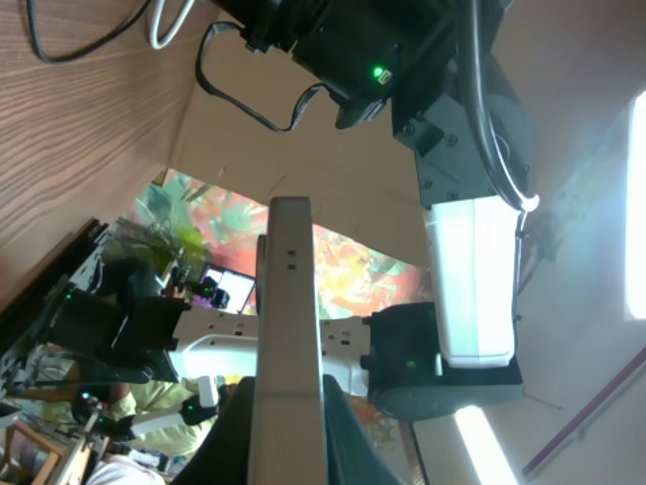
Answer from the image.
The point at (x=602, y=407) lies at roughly two hundred thirty-six centimetres from the camera.
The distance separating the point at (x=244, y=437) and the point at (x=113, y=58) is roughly forty-two centimetres.
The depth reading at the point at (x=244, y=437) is seven centimetres.
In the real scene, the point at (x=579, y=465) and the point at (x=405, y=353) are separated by two hundred sixty-five centimetres, point to point.
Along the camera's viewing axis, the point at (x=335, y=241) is two hundred fifty-six centimetres out.
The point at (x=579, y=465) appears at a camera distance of two hundred forty-three centimetres.
